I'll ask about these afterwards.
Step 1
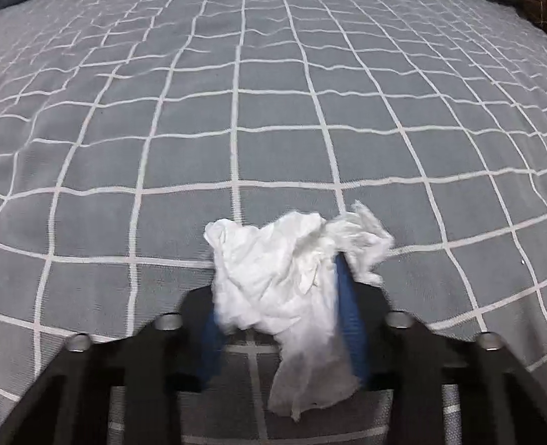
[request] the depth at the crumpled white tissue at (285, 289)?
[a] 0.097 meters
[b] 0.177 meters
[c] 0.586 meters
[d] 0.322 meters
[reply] a
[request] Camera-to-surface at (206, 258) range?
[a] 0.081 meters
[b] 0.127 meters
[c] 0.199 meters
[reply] b
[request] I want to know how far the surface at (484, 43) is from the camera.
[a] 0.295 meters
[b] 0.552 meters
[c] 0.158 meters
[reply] a
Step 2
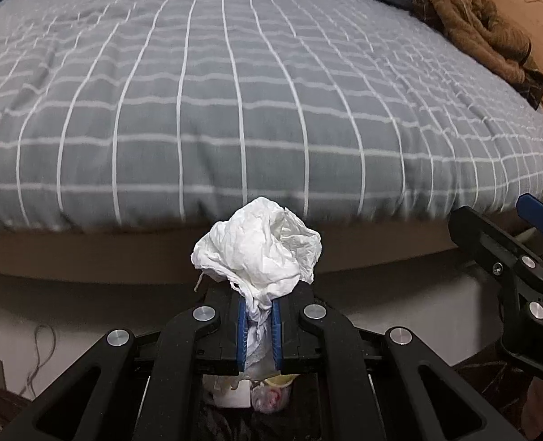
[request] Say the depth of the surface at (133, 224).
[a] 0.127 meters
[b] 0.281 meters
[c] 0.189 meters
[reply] c
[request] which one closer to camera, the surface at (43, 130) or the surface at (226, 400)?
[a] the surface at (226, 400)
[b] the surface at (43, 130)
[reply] b
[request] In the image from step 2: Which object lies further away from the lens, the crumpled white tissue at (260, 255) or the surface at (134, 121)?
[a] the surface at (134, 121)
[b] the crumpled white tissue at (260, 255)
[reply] a
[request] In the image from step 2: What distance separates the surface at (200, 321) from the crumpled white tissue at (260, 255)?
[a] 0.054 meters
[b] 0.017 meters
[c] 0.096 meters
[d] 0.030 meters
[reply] d
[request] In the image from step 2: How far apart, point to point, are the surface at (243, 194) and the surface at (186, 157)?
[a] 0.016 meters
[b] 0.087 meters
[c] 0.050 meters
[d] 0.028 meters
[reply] c
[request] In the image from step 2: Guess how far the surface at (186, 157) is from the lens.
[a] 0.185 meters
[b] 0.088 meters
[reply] a
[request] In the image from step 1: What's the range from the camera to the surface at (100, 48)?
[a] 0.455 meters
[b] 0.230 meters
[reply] b
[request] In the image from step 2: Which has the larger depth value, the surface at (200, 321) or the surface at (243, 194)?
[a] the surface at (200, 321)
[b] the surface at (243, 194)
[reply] b
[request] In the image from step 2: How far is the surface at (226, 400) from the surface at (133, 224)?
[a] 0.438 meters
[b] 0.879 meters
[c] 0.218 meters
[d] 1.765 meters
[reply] a
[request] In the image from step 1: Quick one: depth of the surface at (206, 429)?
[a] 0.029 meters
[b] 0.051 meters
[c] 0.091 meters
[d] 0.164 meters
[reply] c
